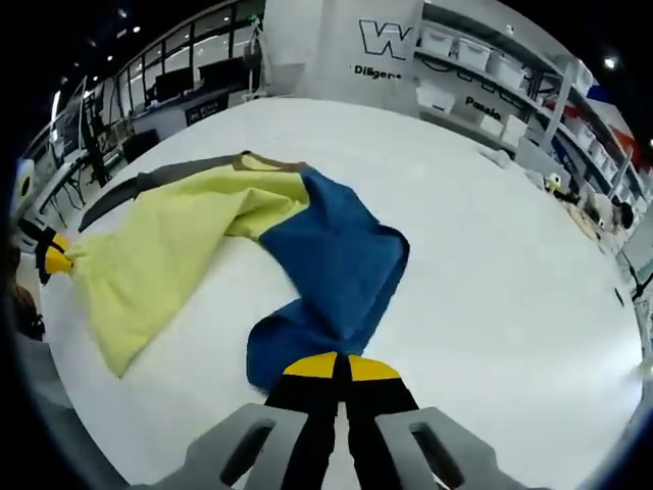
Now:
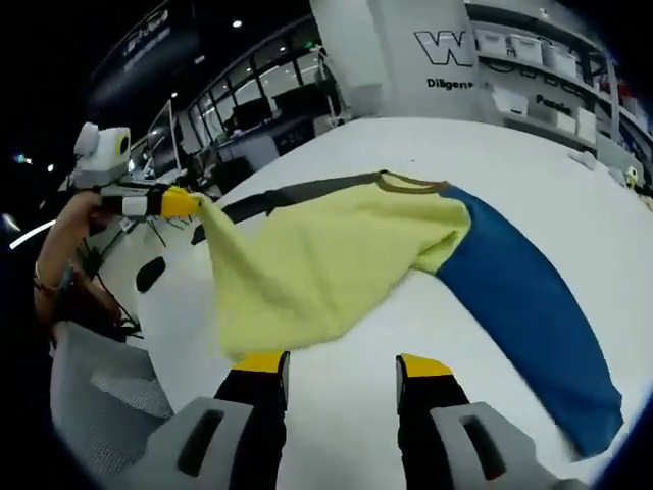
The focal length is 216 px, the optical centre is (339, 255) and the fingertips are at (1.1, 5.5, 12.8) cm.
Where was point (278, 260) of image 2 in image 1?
[125, 246]
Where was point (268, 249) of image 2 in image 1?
[124, 236]
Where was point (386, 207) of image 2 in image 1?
[230, 185]
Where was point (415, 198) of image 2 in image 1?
[259, 180]
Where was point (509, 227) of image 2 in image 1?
[353, 201]
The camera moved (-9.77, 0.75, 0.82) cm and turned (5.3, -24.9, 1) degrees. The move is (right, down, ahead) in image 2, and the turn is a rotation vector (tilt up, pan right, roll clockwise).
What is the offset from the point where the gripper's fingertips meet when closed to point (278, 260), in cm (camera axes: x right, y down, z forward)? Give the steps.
Match in image 1: (125, 246)
Lens distortion: too large to triangulate
Estimated depth ≈ 27.8 cm
Right of the camera ≈ -8.1 cm
Down from the camera ≈ 0.7 cm
Offset = (right, down, depth) − fingertips = (-8.1, 0.7, 27.8) − (1.1, 5.5, 12.8) = (-9.2, -4.8, 15.0) cm
Between the fingers? no
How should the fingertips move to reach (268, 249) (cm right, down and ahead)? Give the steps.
Match in image 1: (124, 236)
Lens distortion: too large to triangulate
Estimated depth ≈ 30.1 cm
Right of the camera ≈ -10.2 cm
Down from the camera ≈ -0.9 cm
Offset = (right, down, depth) − fingertips = (-10.2, -0.9, 30.1) − (1.1, 5.5, 12.8) = (-11.3, -6.4, 17.3) cm
Between the fingers? no
